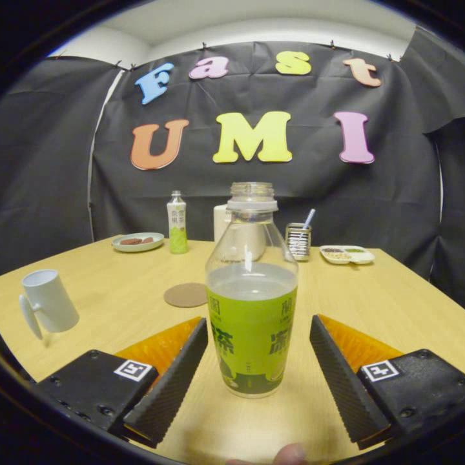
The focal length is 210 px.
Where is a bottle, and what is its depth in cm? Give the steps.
Location: (252, 263)
Endpoints: (207, 289), (296, 289)
Size in pixels = 296 - 207 = 89 px
Actual size ≈ 4.9 cm
Distance from the camera = focal length × actual size / size in pixels = 210 × 4.9 / 89 = 11.6 cm
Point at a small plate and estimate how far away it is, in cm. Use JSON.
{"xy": [137, 247], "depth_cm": 59.4}
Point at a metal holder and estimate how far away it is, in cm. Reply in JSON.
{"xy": [298, 236], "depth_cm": 60.9}
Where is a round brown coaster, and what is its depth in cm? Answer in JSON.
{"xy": [186, 296], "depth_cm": 34.5}
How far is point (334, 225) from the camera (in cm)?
79.3
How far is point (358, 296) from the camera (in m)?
0.361
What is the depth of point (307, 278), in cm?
47.2
